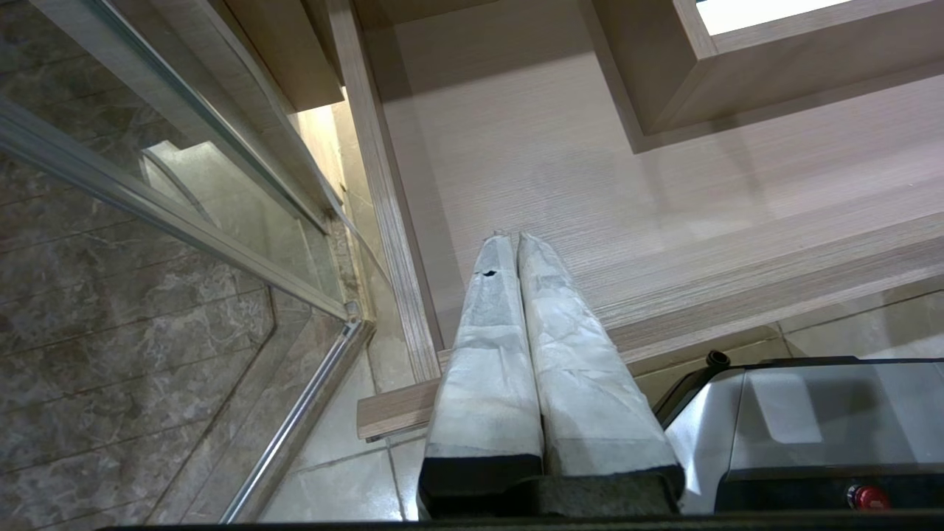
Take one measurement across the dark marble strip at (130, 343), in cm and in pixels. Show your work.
Actual size ~ 7.4 cm
Edges: (126, 325), (139, 376)
Apparent size = sqrt((139 - 126)**2 + (376 - 325)**2) = 53 px
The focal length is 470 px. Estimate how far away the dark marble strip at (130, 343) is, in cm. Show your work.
Depth = focal length * actual size / apparent size = 470 * 7.4 / 53 = 65.6 cm
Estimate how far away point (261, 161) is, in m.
0.460
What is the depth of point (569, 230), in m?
0.429
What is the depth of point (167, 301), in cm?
65.3
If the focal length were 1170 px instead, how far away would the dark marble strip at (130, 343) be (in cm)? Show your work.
Depth = focal length * actual size / apparent size = 1170 * 7.4 / 53 = 163.4 cm
